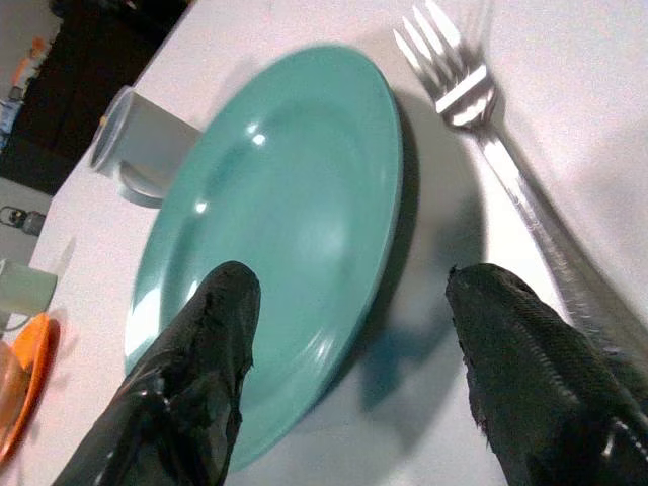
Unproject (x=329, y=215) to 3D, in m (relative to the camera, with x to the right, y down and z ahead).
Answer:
(0.003, -0.011, 0.195)

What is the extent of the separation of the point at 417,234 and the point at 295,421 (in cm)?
8.0

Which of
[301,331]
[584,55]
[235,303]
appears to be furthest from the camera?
[301,331]

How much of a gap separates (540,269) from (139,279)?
0.820 feet

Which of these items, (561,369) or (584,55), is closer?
(561,369)

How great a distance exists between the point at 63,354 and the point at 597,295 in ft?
1.682

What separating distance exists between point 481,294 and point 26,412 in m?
0.557

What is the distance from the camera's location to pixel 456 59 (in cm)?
17.0

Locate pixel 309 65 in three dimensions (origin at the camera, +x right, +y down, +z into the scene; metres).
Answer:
(-0.008, -0.092, 0.220)

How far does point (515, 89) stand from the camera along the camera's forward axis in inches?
5.82

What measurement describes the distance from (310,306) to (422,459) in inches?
2.96

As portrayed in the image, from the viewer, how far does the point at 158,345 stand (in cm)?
7.1

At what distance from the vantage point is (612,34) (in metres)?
0.130

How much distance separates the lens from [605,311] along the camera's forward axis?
0.352ft

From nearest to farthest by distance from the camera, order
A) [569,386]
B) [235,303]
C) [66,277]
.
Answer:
[569,386] < [235,303] < [66,277]

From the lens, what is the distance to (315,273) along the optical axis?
18.9 centimetres

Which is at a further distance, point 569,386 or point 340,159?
point 340,159

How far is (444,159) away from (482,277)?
0.279ft

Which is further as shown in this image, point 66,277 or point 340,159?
point 66,277

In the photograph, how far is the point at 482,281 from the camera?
87 millimetres

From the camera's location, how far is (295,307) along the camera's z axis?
19.0cm

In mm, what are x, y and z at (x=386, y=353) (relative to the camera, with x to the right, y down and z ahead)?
(23, 42, 151)

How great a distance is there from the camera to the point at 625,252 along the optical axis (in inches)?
4.24
